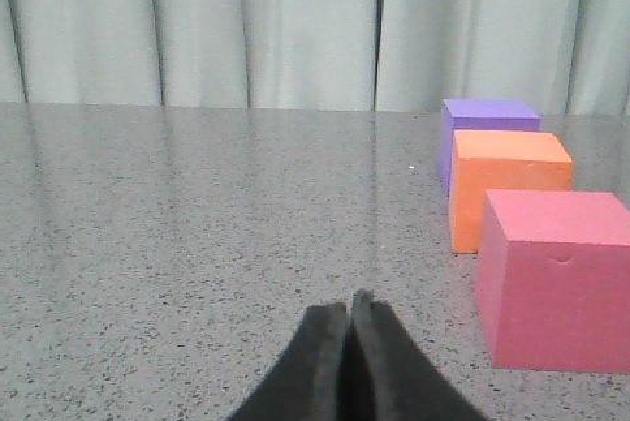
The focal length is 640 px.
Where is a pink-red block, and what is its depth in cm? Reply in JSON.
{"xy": [568, 265], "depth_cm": 25.8}
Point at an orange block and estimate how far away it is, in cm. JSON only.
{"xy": [509, 160], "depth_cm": 36.0}
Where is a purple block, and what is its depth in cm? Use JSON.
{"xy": [509, 115], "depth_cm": 45.8}
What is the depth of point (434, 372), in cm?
9.2
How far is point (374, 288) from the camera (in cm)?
34.3
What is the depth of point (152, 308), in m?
0.32
